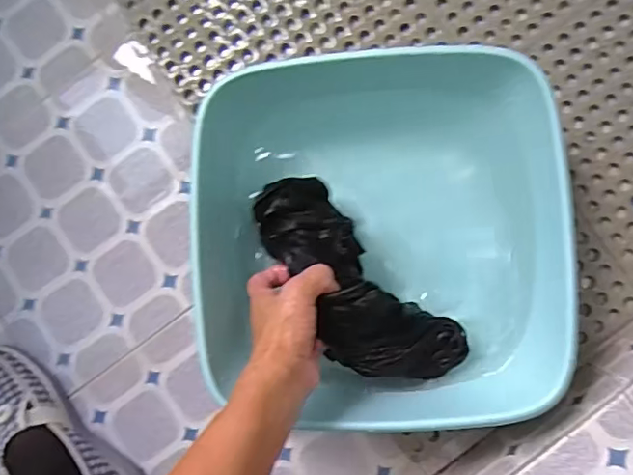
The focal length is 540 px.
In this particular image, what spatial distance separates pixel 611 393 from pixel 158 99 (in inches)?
21.90

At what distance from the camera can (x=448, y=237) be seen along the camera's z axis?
54.3 centimetres

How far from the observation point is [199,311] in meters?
0.473

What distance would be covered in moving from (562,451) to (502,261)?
18.1 centimetres

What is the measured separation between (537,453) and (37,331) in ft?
1.809

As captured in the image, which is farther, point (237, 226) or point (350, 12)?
point (350, 12)

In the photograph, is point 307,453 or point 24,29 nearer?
point 307,453

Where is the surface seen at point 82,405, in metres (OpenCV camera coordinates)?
(-0.261, 0.188, 0.623)

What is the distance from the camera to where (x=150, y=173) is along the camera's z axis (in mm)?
631

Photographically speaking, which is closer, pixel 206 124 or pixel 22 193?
pixel 206 124

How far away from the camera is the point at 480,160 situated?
53.2 cm

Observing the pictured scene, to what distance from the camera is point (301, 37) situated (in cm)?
61.0

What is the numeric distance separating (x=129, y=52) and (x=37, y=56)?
0.403 feet

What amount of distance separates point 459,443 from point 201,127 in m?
0.404

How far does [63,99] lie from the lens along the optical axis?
2.173 ft

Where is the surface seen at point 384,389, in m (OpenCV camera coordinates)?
(0.064, 0.143, 0.504)

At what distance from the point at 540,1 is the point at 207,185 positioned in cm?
40.1

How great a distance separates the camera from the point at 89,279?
2.085ft

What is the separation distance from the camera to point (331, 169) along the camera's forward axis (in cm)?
55.8

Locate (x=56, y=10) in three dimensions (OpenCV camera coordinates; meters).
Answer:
(-0.314, -0.276, 0.676)

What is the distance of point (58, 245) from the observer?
645 mm

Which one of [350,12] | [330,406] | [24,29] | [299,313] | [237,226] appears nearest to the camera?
[299,313]

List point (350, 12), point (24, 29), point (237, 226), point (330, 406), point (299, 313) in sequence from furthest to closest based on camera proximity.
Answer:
1. point (24, 29)
2. point (350, 12)
3. point (237, 226)
4. point (330, 406)
5. point (299, 313)
